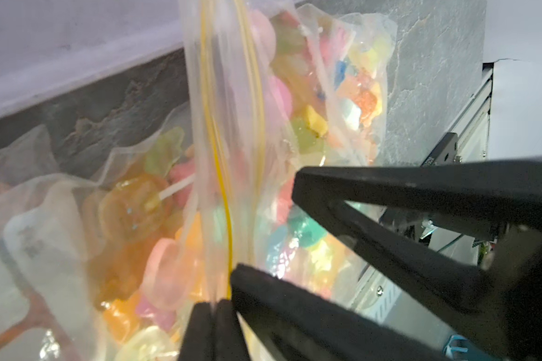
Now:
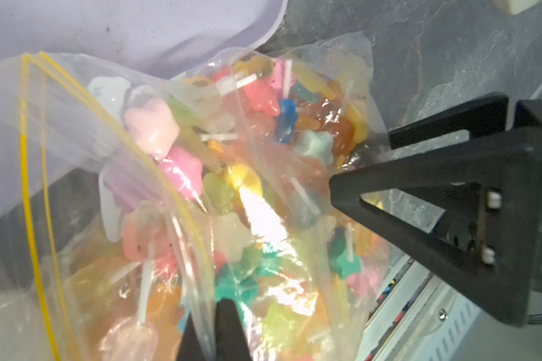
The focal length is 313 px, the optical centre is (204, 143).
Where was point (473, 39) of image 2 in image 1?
[429, 59]
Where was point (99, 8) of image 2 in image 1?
out of view
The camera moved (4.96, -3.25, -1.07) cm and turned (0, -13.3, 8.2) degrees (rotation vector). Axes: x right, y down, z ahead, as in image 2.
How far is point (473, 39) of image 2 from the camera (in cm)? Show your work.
Same point in image 1: (429, 59)
Lens distortion: small, but non-square pixels can throw off triangulation
Depth ≈ 26.4 cm
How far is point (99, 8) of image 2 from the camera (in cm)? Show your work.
Same point in image 1: out of view, so can't triangulate
Depth ≈ 13.0 cm
